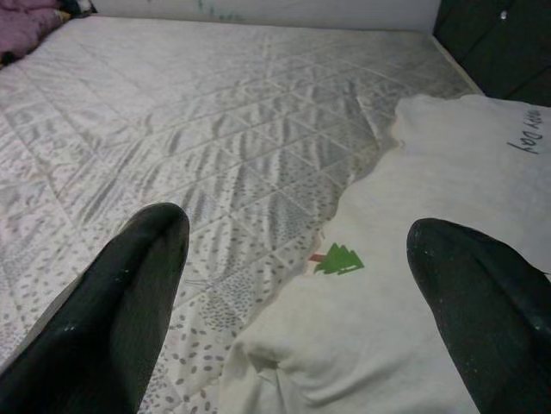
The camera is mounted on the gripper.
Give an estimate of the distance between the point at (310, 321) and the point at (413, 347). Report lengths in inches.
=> about 3.4 inches
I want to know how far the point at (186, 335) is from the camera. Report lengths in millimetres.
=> about 403 millimetres
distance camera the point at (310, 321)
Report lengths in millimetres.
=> about 303 millimetres
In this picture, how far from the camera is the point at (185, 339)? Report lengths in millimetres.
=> about 399 millimetres
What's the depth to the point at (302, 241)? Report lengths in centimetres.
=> about 51.6 centimetres
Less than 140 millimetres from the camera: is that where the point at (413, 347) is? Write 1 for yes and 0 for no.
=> 0
